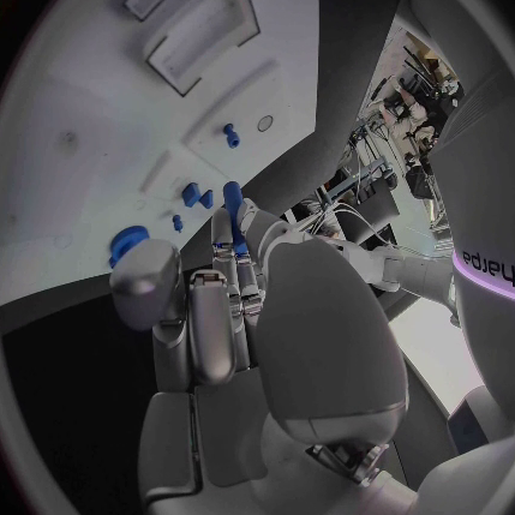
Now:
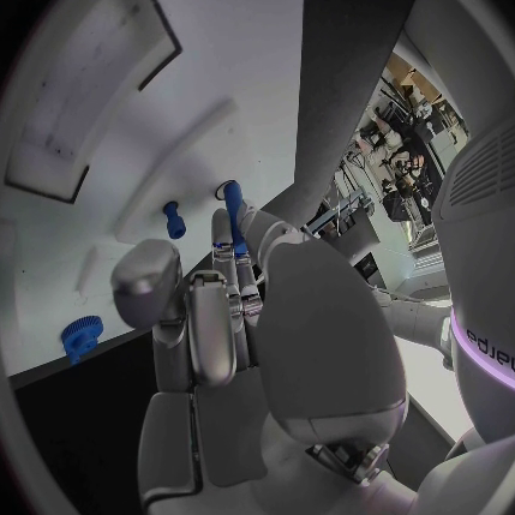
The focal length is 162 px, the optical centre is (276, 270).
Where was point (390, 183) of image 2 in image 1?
[414, 157]
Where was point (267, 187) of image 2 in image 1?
[293, 131]
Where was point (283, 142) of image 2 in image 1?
[307, 93]
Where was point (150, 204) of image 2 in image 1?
[216, 122]
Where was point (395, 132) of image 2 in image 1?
[420, 105]
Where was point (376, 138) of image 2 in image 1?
[400, 110]
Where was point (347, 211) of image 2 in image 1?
[368, 180]
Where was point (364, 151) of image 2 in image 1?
[388, 122]
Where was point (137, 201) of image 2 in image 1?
[208, 117]
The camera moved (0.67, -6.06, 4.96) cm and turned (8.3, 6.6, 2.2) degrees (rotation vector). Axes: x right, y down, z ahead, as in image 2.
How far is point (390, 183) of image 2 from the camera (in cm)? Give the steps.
In image 1: (414, 157)
Lens distortion: too large to triangulate
Depth ≈ 220.2 cm
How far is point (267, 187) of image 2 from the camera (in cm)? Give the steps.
In image 1: (293, 131)
Lens distortion: too large to triangulate
Depth ≈ 20.0 cm
